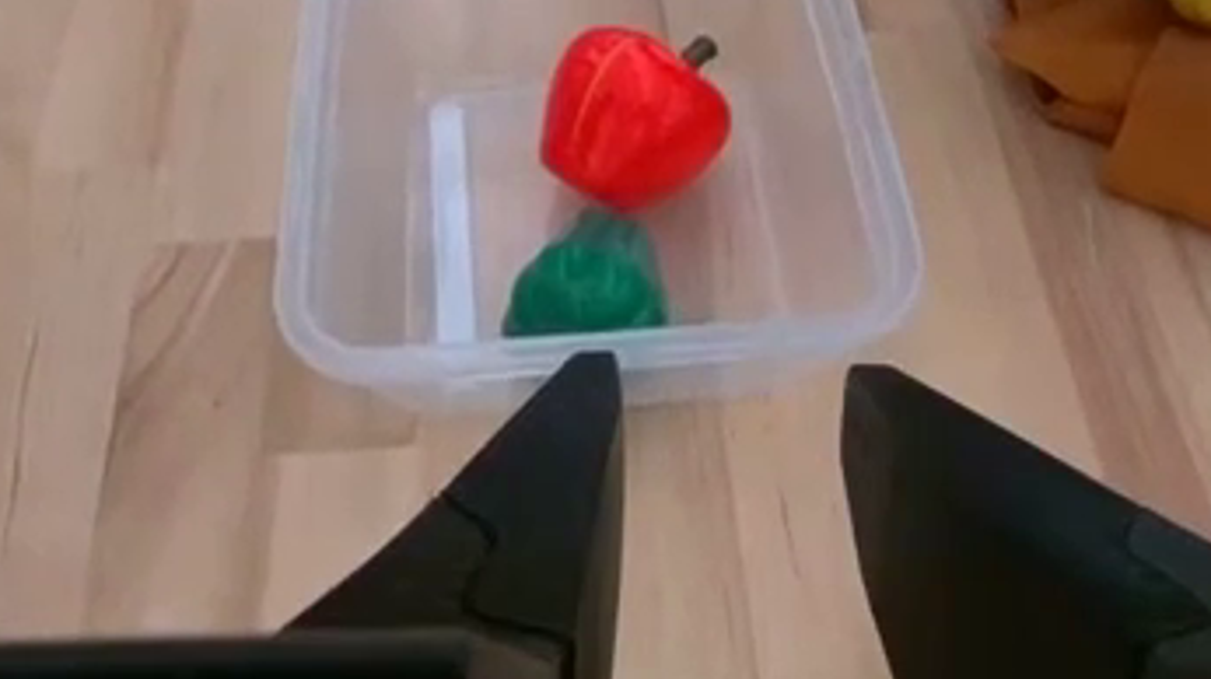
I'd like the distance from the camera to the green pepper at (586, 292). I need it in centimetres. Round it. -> 32 cm
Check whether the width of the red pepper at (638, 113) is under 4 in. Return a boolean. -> true
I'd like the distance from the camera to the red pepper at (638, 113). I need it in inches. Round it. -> 14 in
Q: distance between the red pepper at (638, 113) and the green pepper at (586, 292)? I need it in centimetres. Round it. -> 7 cm
